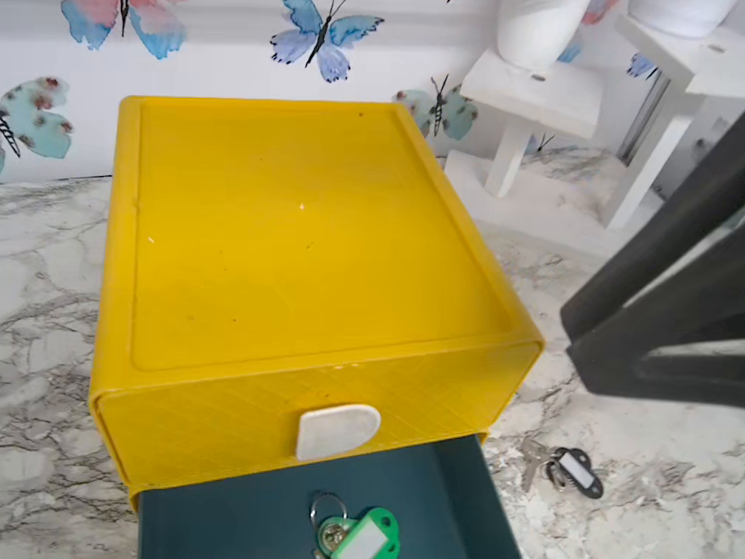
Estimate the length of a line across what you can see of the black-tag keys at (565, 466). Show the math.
Physical size ≈ 4.7 cm
Edge pixels: (547, 460), (600, 478)
Apparent size = √((600 - 547)² + (478 - 460)²) = 56 px
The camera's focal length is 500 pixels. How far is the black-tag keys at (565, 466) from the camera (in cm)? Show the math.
Depth = focal length · physical size / apparent size = 500 · 4.7 / 56 = 42.0 cm
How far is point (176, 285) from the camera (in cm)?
21.0
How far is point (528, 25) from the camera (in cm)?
56.0
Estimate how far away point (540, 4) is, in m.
0.54
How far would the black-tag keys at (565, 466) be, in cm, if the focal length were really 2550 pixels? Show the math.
Depth = focal length · physical size / apparent size = 2550 · 4.7 / 56 = 214.0 cm
